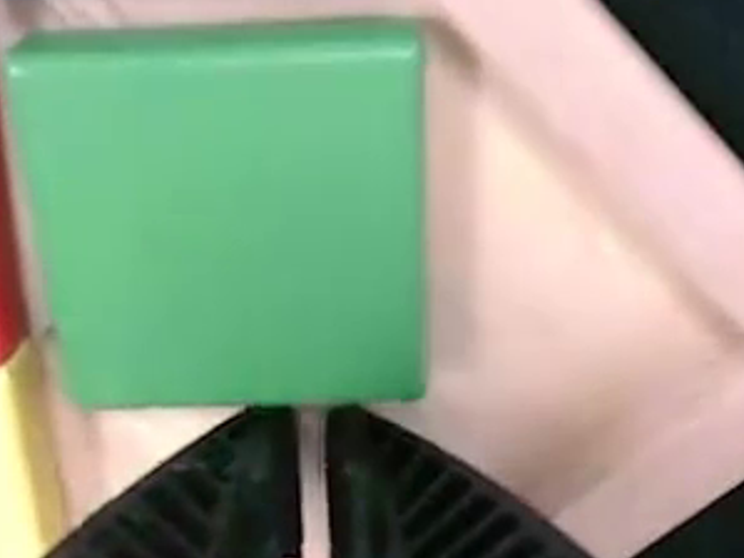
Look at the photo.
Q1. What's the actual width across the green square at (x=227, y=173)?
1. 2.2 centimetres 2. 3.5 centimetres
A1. 2.

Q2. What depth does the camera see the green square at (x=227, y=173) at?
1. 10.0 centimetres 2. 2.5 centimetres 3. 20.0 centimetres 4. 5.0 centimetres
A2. 1.

